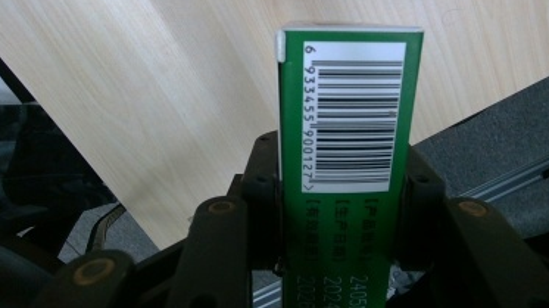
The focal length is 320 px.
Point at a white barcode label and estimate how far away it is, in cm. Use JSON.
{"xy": [353, 70], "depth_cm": 6.8}
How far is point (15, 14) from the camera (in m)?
0.277
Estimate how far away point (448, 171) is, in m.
1.113
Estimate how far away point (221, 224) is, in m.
0.066
